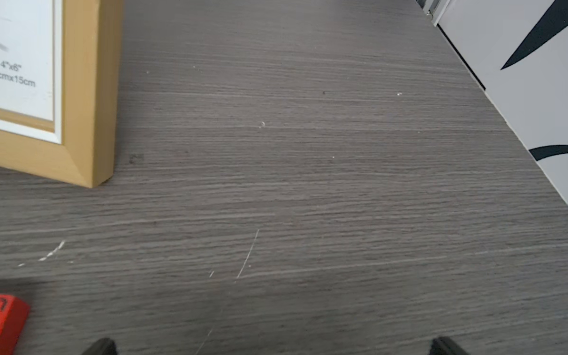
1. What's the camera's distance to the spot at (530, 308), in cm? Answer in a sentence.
Measured from the camera, the spot at (530, 308) is 18.9cm away.
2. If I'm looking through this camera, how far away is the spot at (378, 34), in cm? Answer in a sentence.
The camera's distance to the spot at (378, 34) comes out to 35.2cm.
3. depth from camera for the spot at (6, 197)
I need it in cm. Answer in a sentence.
The depth of the spot at (6, 197) is 16.1cm.
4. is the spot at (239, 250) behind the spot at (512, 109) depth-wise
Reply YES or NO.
NO.
